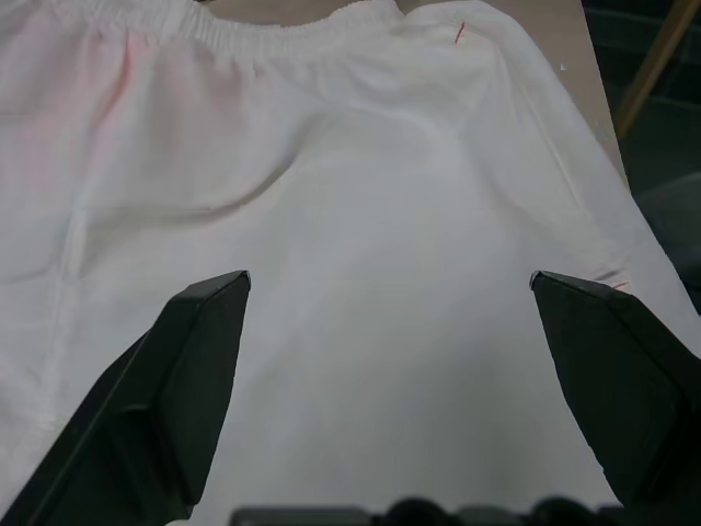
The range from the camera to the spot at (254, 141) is 24 cm.
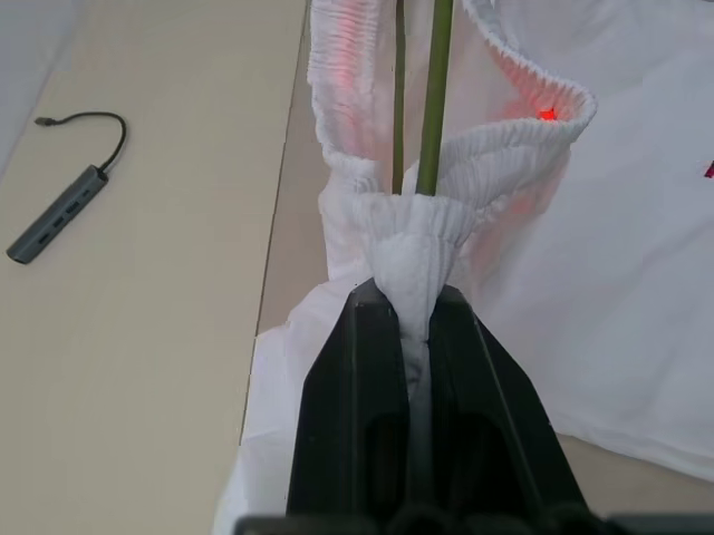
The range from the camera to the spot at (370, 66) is 14 cm.
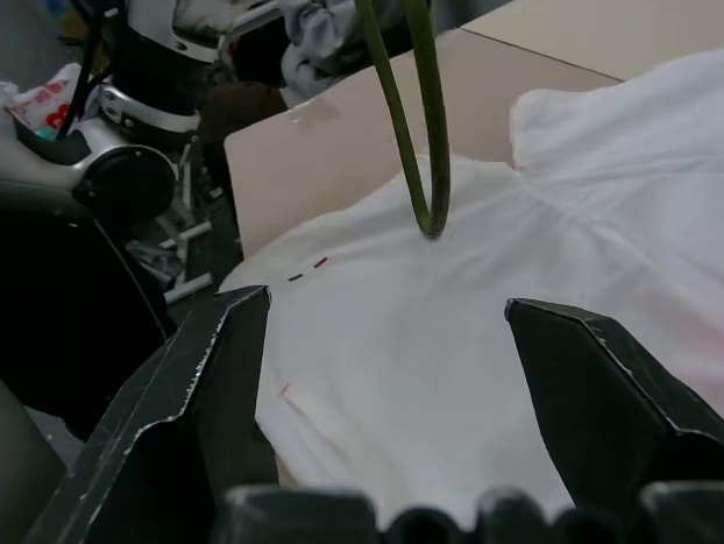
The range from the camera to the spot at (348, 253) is 37 cm.
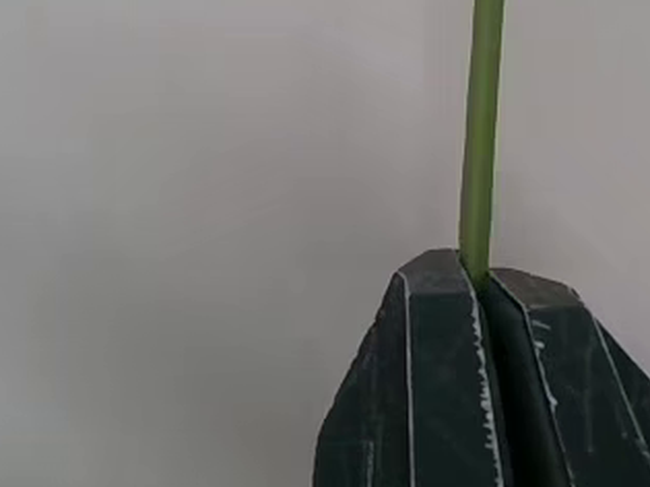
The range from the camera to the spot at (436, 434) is 6 cm.
